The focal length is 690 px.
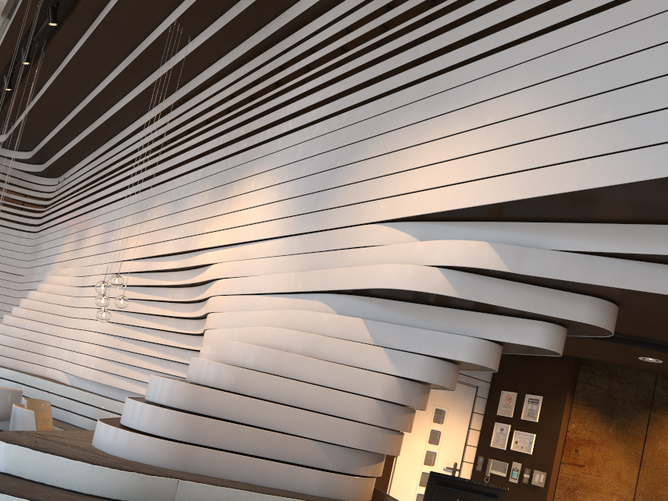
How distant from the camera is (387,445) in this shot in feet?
15.2

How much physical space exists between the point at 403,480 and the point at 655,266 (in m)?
3.72

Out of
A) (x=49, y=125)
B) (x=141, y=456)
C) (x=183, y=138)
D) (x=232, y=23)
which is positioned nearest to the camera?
(x=141, y=456)

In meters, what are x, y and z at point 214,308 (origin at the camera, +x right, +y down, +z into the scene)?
(-1.20, 0.58, 6.90)

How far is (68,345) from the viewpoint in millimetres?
11030

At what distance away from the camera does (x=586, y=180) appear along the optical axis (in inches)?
146

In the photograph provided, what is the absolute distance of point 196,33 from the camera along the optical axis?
8.84 m

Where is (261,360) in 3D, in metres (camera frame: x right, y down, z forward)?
(-0.50, 0.76, 4.70)

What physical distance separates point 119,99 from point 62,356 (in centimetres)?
432

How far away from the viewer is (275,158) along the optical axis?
6795 mm

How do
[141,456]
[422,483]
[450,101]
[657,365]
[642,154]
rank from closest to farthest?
1. [642,154]
2. [141,456]
3. [450,101]
4. [657,365]
5. [422,483]

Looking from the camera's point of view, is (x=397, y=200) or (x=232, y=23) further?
(x=232, y=23)

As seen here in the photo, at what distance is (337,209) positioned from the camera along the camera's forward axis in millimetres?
5593

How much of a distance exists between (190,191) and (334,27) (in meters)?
2.80

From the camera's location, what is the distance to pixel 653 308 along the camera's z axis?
169 inches

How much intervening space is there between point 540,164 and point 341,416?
200 centimetres

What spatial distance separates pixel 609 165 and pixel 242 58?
566 centimetres

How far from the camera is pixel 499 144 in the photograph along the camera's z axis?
4322 millimetres

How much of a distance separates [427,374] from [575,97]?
1.90 m

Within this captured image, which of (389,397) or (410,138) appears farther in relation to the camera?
(410,138)

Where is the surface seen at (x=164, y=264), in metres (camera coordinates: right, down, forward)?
(-2.13, 0.18, 8.61)

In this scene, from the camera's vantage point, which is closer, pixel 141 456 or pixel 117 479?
pixel 117 479

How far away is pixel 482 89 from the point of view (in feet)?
15.2
